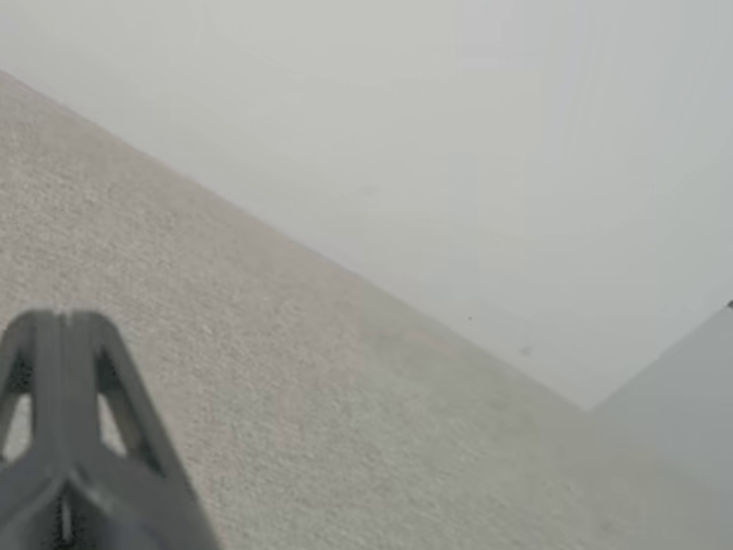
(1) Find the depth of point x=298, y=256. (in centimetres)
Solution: 50.7cm.
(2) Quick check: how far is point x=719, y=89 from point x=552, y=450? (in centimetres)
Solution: 37.1cm.
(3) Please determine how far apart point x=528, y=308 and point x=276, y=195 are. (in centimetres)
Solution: 25.9cm.
